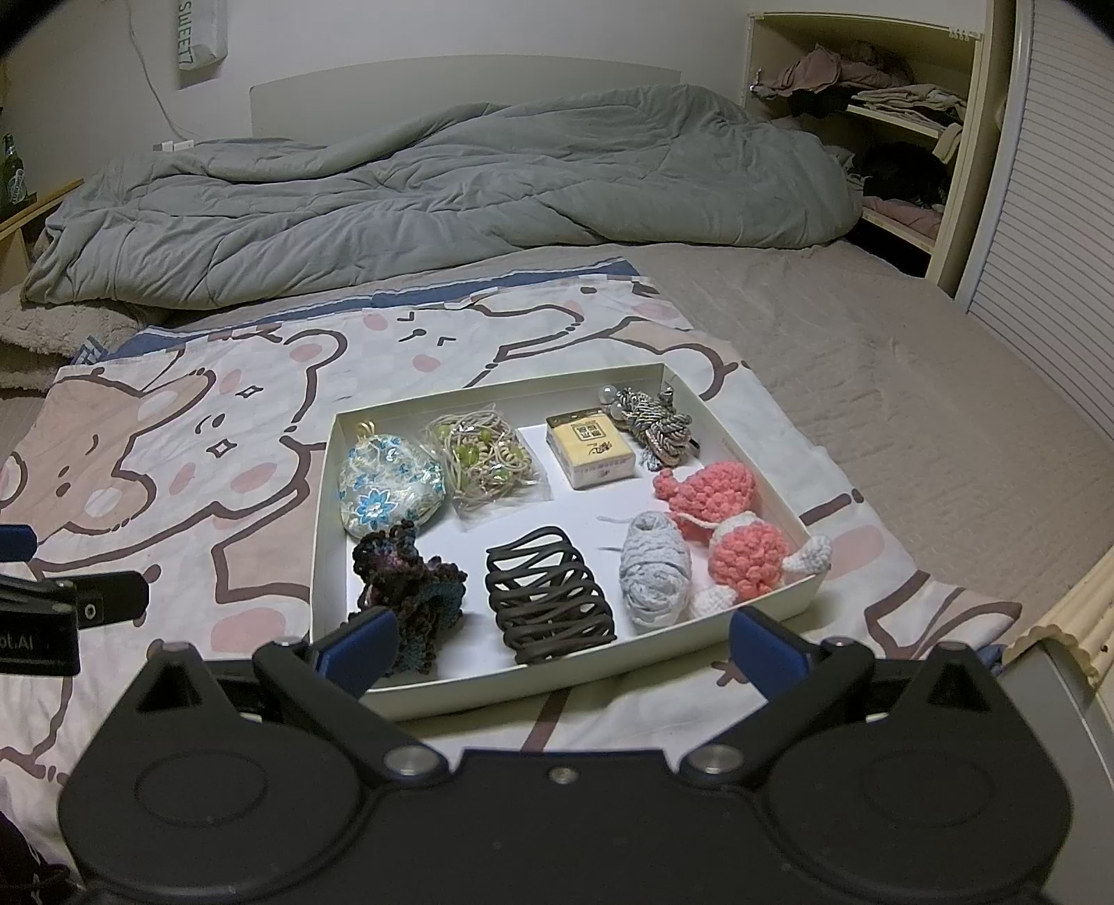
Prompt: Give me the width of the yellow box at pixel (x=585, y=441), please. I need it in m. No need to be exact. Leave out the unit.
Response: 0.06

